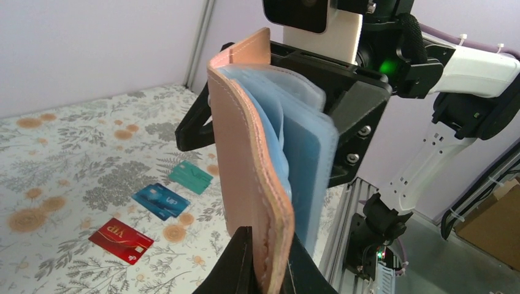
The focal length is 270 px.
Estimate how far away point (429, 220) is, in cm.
84.7
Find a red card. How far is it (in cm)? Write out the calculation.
Pixel: (116, 237)
Edges: (100, 228), (143, 253)
Size in the image = sqrt((143 - 100)^2 + (253 - 228)^2) = 50 px
True size ≈ 8.3 cm
Depth = focal length * true size / size in the image = 270 * 8.3 / 50 = 44.8 cm
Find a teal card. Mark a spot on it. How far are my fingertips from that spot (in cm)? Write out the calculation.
Where the fingertips would meet: pixel (266, 242), depth ≈ 9.5 cm
Teal card: pixel (186, 174), depth ≈ 61.4 cm
Forward = object depth - fingertip depth = 61.4 - 9.5 = 51.9 cm
Right of the fingertips ≈ -17.4 cm
Down from the fingertips ≈ 3.2 cm
Total distance = sqrt(forward^2 + right^2 + down^2) = sqrt(51.9^2 + (-17.4)^2 + 3.2^2) = 54.8 cm
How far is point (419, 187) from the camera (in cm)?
50.1
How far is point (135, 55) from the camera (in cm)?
75.8
